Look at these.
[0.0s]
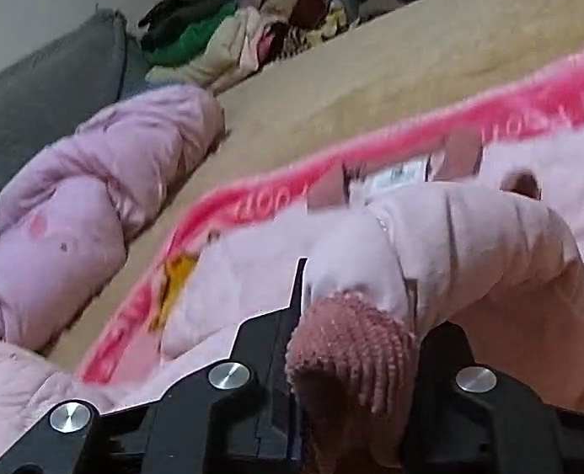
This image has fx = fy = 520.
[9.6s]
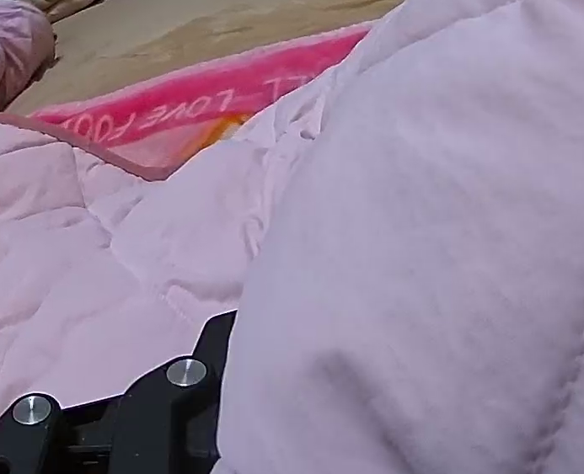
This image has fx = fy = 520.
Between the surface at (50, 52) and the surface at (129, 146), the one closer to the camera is the surface at (129, 146).
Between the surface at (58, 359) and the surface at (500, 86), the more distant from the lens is the surface at (58, 359).
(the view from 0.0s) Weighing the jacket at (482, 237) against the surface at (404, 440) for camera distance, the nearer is the surface at (404, 440).
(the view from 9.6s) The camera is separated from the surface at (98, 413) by 81 mm.
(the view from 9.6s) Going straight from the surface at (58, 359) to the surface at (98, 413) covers 72 mm.
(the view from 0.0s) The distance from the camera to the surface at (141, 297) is 823 mm.
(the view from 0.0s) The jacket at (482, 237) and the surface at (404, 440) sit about 46 mm from each other.
